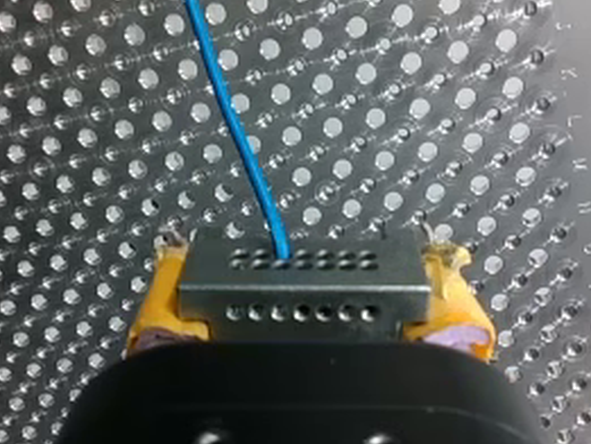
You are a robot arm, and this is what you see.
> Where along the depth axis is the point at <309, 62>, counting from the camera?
12.1 in.
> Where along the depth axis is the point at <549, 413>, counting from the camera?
13.6 in.
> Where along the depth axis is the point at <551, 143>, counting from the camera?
11.8 in.
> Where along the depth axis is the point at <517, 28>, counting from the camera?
11.3 in.
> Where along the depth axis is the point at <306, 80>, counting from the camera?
12.2 in.
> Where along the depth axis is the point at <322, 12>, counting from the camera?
11.8 in.
